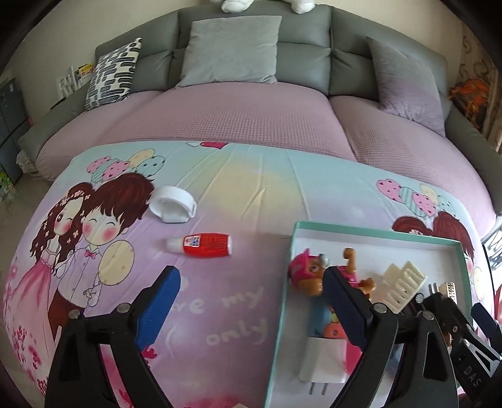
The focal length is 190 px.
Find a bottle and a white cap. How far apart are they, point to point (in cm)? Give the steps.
Bottle: pixel (206, 244), depth ≈ 20.0 cm
White cap: pixel (173, 244), depth ≈ 20.5 cm
Difference in the image plane ≈ 4.1 cm
Depth difference = 20.5 - 20.0 = 0.5 cm
Total distance = √(difference in the image plane² + depth difference²) = √(4.1² + 0.5²) = 4.1 cm
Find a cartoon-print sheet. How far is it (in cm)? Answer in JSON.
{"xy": [91, 247], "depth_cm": 21.2}
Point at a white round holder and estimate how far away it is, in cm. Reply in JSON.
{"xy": [178, 203], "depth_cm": 21.4}
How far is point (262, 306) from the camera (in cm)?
17.8
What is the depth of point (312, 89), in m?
0.671
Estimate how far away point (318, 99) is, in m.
0.562
